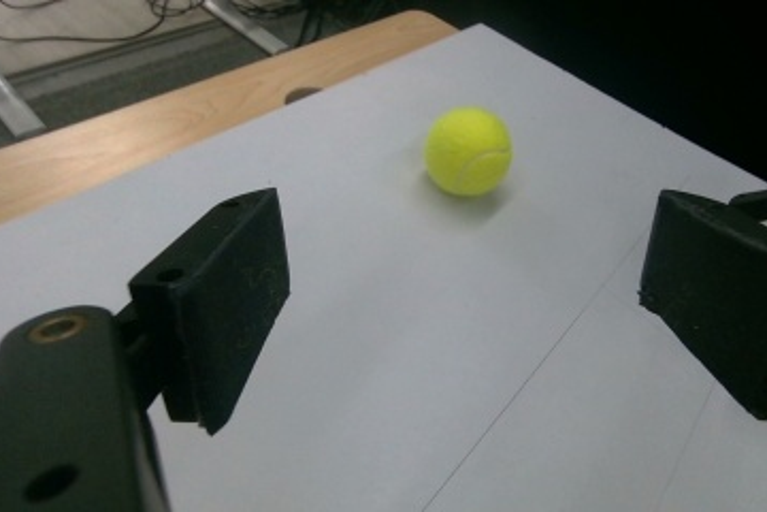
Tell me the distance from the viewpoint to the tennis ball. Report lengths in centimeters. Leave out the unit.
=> 32.3
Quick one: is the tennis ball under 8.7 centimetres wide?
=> Yes
